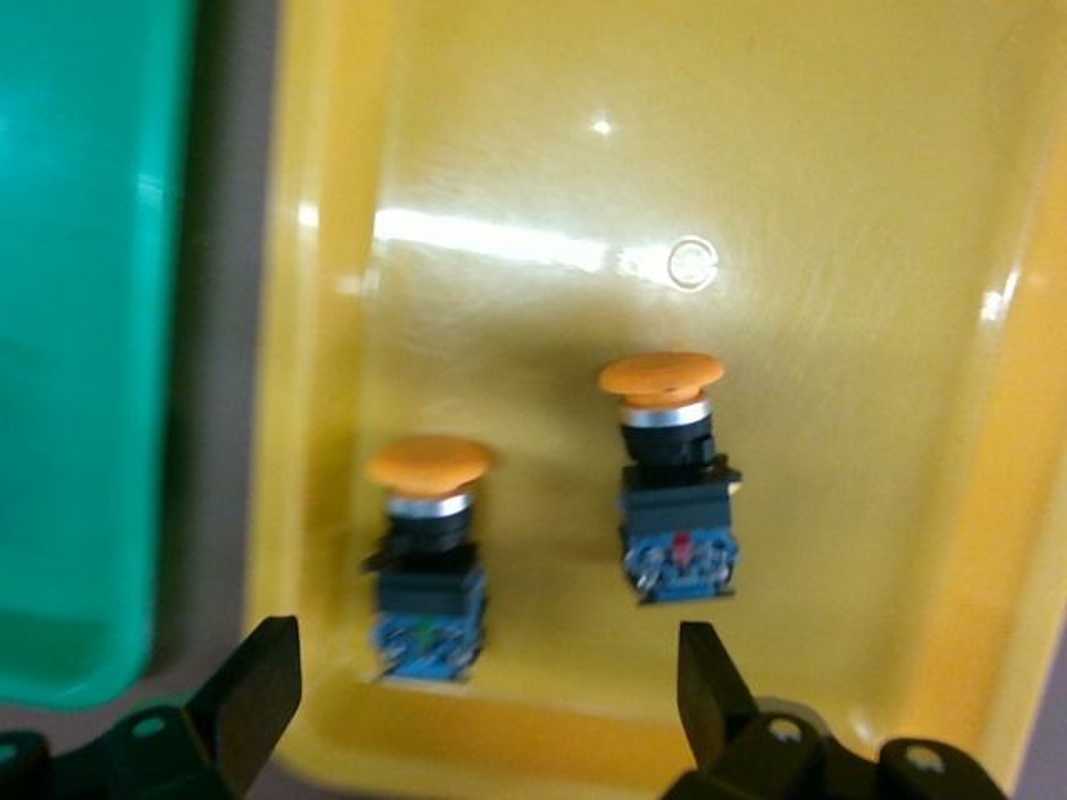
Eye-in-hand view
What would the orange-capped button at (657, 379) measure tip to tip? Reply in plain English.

Along its longest axis, the orange-capped button at (657, 379) measures 0.037 meters.

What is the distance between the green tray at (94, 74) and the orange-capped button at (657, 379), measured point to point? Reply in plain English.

Taking depth into account, the green tray at (94, 74) and the orange-capped button at (657, 379) are 0.215 meters apart.

